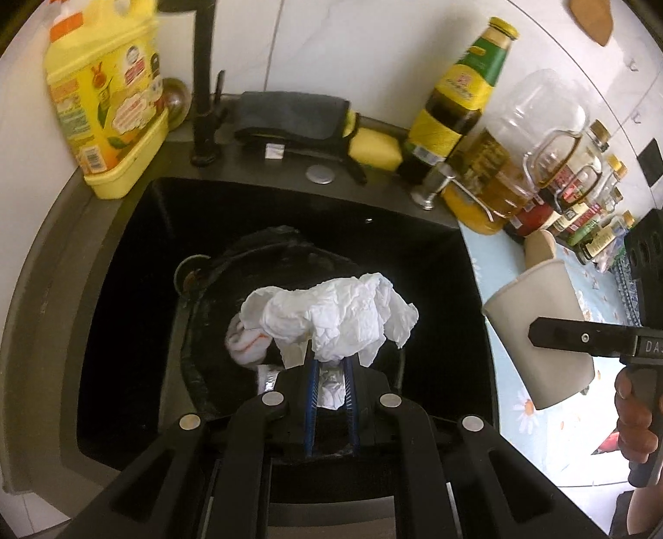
the surface at <505, 275> distance from lens: 32 cm
camera depth of the surface at <475, 387>: 25 cm
sensor-to-surface at <151, 388> distance: 27 cm
distance from camera to the surface at <468, 281>: 30 cm
